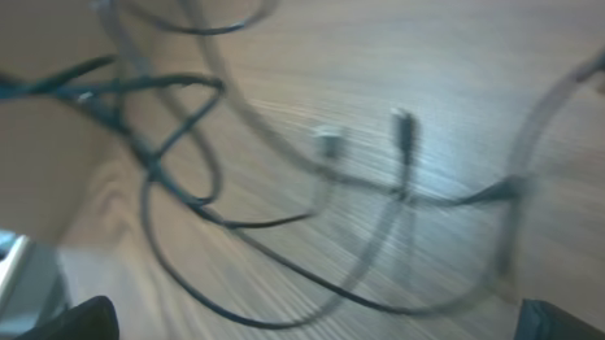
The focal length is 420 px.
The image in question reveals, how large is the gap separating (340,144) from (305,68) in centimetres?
12.1

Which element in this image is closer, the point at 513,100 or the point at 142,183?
the point at 513,100

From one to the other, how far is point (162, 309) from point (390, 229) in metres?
0.32

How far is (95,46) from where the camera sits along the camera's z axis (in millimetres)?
853

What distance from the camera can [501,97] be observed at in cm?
25.7

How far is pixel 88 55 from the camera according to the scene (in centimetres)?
85.1

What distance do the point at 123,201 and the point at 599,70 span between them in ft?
2.22

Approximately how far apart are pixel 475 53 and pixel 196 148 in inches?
15.23

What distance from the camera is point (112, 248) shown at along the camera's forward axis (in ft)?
2.22

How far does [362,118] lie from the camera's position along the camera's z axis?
13.62 inches

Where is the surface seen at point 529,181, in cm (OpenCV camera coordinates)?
(12.7, 0.6, 22.8)

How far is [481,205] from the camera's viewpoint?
0.800 feet

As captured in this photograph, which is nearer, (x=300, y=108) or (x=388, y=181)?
(x=388, y=181)

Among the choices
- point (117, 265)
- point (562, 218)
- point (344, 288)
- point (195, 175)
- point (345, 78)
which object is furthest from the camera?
point (117, 265)

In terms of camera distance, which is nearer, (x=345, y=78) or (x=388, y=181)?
(x=388, y=181)

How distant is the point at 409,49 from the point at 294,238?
0.598ft

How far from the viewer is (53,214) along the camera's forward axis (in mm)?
901

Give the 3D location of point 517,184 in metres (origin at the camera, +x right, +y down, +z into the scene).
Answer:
(0.122, 0.008, 0.232)

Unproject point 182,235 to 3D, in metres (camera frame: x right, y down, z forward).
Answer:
(-0.143, 0.079, 0.514)

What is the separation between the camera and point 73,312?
8.4 centimetres

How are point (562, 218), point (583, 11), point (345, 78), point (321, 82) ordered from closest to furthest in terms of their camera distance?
point (562, 218) < point (583, 11) < point (345, 78) < point (321, 82)

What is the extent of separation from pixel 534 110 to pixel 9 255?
2.13 meters

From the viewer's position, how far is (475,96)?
0.893 ft
